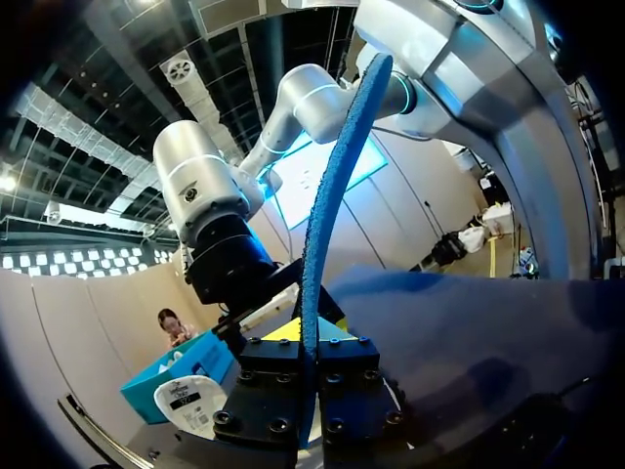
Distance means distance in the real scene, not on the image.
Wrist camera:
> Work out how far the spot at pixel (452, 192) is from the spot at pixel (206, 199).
2.781 meters
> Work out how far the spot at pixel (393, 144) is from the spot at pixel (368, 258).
1.415 meters
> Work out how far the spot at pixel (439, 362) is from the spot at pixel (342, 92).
0.488 meters
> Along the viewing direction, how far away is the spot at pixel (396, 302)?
0.418 meters
